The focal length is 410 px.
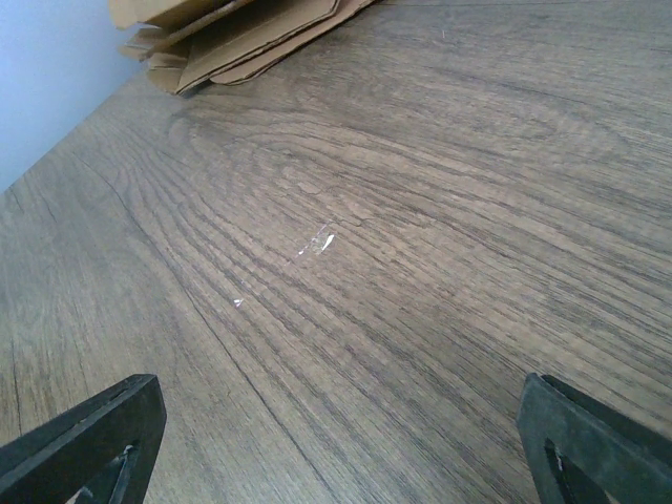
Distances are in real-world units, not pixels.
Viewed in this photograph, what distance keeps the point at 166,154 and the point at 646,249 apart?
1.240ft

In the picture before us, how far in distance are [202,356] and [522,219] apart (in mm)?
183

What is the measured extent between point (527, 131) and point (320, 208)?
0.12 meters

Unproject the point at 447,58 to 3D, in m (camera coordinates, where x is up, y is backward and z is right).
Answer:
(0.134, -0.282, 0.079)

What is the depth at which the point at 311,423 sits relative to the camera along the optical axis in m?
0.18

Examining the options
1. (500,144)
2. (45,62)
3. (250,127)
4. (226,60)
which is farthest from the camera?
(45,62)

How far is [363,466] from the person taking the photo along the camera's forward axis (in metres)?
0.16

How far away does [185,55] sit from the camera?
17.26 inches

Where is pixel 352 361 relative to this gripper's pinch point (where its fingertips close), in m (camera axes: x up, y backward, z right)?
(-0.016, -0.094, 0.007)

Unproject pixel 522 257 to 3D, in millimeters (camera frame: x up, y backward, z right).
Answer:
(-3, -181, 83)

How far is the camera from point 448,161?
0.23m

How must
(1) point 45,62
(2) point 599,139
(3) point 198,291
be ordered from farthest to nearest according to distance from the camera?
(1) point 45,62 → (3) point 198,291 → (2) point 599,139

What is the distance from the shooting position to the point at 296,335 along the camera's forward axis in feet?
0.69

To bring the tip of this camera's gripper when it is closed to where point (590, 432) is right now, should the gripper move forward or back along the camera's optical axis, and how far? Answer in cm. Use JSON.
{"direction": "back", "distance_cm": 2.7}

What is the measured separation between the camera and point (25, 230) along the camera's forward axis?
1.442 feet

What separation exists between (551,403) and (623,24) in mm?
249

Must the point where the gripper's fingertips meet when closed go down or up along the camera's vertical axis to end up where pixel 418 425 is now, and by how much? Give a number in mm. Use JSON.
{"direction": "down", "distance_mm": 34}

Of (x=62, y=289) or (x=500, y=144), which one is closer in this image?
(x=500, y=144)

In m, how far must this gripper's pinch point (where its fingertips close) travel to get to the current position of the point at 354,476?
0.09

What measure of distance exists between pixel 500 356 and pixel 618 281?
54mm

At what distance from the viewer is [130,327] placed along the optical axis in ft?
0.89

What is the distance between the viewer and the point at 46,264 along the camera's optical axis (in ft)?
1.23

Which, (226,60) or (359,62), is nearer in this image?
(359,62)

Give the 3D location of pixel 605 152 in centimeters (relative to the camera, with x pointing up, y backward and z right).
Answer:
(4.7, -19.1, 12.8)

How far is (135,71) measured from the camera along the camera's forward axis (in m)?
0.63

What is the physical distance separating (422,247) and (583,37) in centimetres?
16.3
